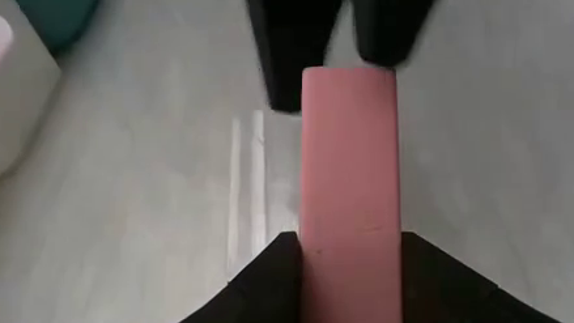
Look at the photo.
- camera to point (29, 296) distance pls
A: 2.6cm
B: 10.7cm
C: 21.7cm
D: 5.3cm
- C
- Depth estimate for point (361, 292), please.
A: 8.8cm
B: 21.1cm
C: 13.6cm
- A
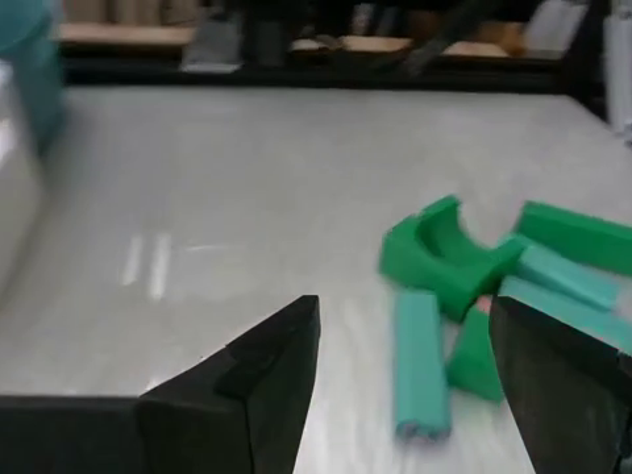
- camera to point (307, 153) distance pls
A: 17.2cm
B: 35.8cm
- B
- Depth estimate for point (91, 30), please.
A: 24.4cm
B: 6.8cm
C: 12.9cm
D: 46.3cm
- D
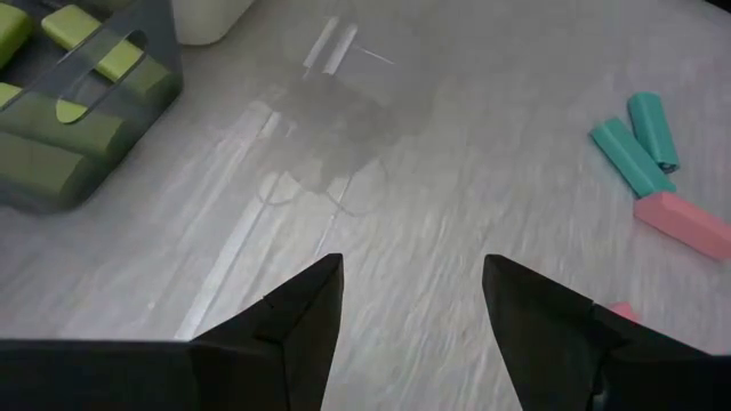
- camera to point (147, 159) distance pls
A: 21.9cm
B: 13.0cm
C: 7.7cm
- A
- Depth estimate for point (144, 163), please.
A: 11.9cm
B: 21.8cm
- B
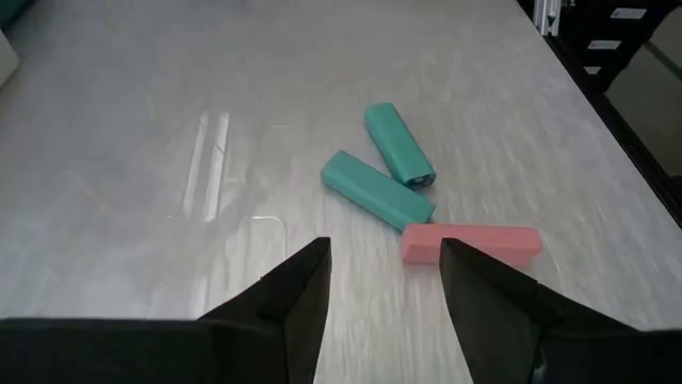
- camera to point (355, 120) distance pls
A: 27.7cm
B: 12.7cm
- A
- Depth estimate for point (1, 163), please.
A: 33.1cm
B: 23.3cm
C: 16.4cm
D: 11.6cm
- B
